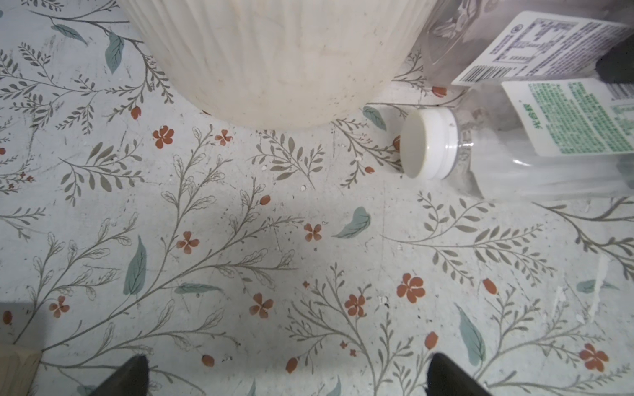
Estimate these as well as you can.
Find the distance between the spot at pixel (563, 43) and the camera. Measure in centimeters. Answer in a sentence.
In this image, the depth of the spot at pixel (563, 43) is roughly 18.6 centimeters.

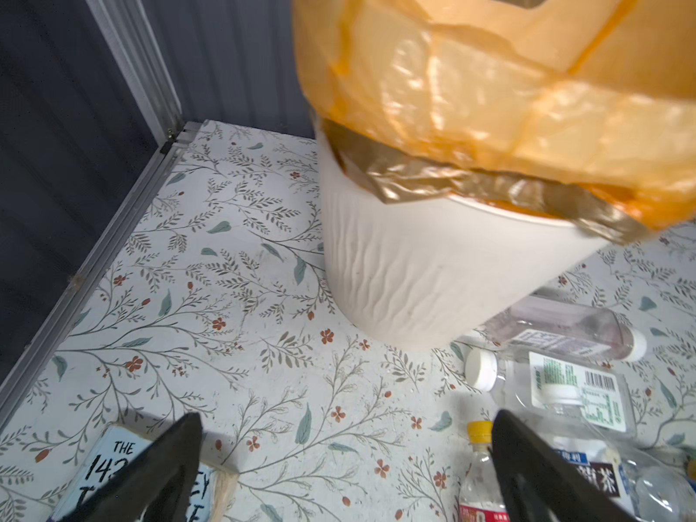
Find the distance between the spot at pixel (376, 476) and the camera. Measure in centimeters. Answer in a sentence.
In this image, the depth of the spot at pixel (376, 476) is roughly 28.5 centimeters.

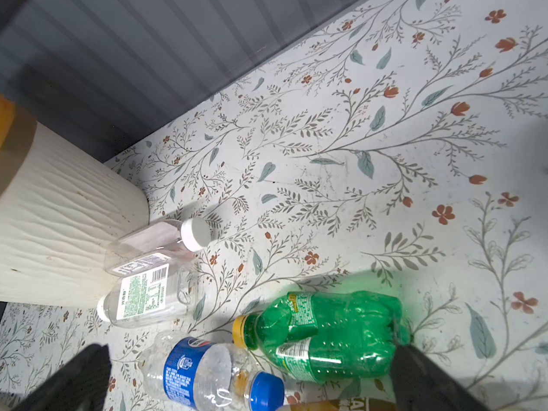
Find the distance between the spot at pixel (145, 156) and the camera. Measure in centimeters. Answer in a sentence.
In this image, the depth of the spot at pixel (145, 156) is roughly 58.0 centimeters.

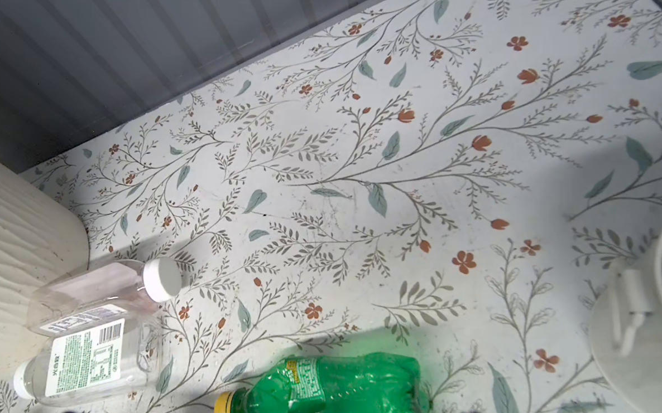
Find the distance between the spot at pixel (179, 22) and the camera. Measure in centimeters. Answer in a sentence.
In this image, the depth of the spot at pixel (179, 22) is roughly 47.0 centimeters.

